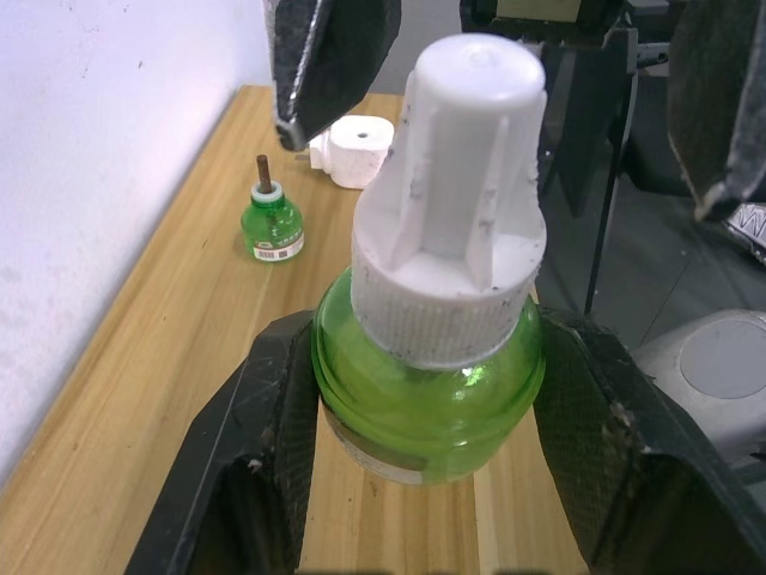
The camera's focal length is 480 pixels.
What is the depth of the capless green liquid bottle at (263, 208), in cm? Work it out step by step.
Physical size ≈ 3.6 cm
Opposite edges: (243, 212), (294, 204)
Apparent size = √((294 − 243)² + (212 − 204)²) = 52 px
Depth = focal length × physical size ÷ apparent size = 480 × 3.6 ÷ 52 = 33.2 cm
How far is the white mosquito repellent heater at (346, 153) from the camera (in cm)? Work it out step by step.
Physical size ≈ 6.3 cm
Opposite edges: (330, 177), (371, 116)
Apparent size = √((371 − 330)² + (177 − 116)²) = 73 px
Depth = focal length × physical size ÷ apparent size = 480 × 6.3 ÷ 73 = 41.4 cm
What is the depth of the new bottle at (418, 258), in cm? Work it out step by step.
Physical size ≈ 2.5 cm
Opposite edges: (352, 258), (539, 260)
Apparent size = √((539 − 352)² + (260 − 258)²) = 187 px
Depth = focal length × physical size ÷ apparent size = 480 × 2.5 ÷ 187 = 6.4 cm
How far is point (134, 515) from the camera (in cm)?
22.5
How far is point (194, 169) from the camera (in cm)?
42.2
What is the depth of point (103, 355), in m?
0.29
